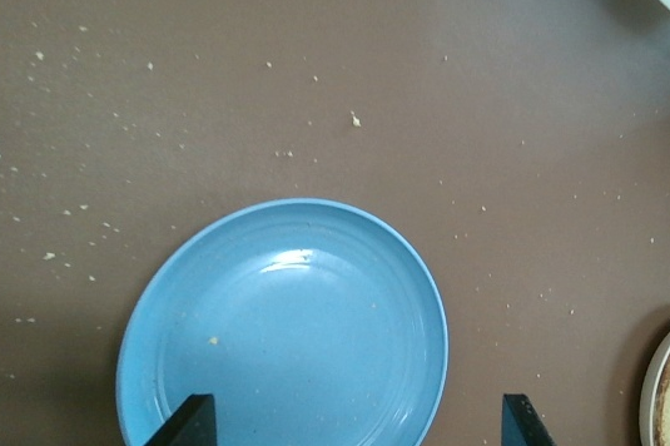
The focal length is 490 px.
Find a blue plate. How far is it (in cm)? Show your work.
Position in the image: (296, 310)
Opposite edges: (119, 357), (446, 357)
Apparent size = 446 - 119 = 327 px
Physical size ≈ 19.7 cm
Depth = focal length × physical size / apparent size = 490 × 19.7 / 327 = 29.5 cm
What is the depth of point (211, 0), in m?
0.291
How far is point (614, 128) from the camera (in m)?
0.450
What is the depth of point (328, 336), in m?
0.312
